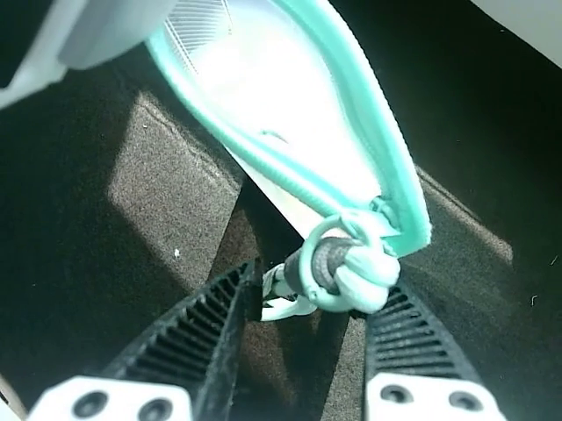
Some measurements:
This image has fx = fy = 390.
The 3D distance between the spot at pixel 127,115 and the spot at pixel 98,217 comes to 3 inches.
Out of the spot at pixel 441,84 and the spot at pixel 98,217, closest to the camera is the spot at pixel 98,217.
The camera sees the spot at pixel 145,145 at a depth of 12 inches.
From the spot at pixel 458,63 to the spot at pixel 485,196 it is 5 inches.
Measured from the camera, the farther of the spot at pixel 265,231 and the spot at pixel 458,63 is the spot at pixel 458,63.
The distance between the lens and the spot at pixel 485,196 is 13 inches.
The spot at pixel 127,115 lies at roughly 13 inches from the camera.
